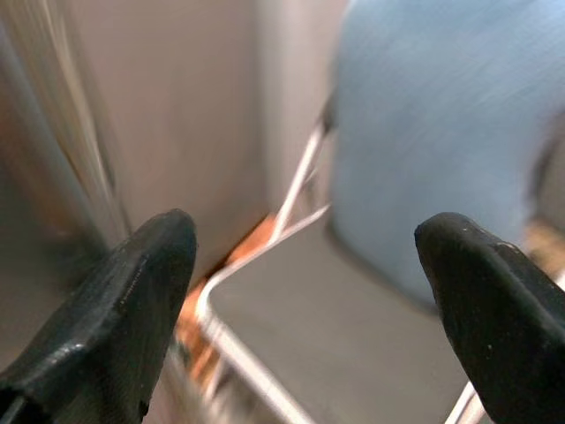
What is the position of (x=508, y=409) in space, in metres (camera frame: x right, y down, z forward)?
(0.043, 0.038, 0.068)

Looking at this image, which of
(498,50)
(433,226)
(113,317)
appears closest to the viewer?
(113,317)

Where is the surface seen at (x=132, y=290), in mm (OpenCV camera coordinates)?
(-27, 15, 65)

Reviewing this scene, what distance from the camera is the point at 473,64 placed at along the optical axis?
0.394 m

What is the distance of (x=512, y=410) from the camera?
0.067 meters

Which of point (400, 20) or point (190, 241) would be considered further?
point (400, 20)

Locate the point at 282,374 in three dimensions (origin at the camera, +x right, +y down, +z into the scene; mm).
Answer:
(0, 219, 477)

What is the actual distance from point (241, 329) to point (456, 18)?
48.5cm

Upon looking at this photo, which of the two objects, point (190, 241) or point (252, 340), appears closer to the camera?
point (190, 241)

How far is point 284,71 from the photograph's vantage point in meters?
0.865

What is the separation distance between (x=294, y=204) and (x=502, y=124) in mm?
381

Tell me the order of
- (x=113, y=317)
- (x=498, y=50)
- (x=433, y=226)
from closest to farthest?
(x=113, y=317)
(x=433, y=226)
(x=498, y=50)

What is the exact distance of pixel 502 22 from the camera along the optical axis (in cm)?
37.3

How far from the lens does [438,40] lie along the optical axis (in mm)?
422

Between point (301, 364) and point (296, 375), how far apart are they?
17 mm

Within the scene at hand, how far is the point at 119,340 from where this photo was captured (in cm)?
6.1

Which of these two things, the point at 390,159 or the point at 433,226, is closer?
the point at 433,226

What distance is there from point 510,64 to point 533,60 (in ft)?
0.063

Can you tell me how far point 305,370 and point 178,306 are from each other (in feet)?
1.444

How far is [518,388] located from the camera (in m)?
0.065

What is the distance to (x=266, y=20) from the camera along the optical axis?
2.732 feet

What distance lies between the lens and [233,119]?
0.892 metres

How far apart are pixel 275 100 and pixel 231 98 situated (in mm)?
111
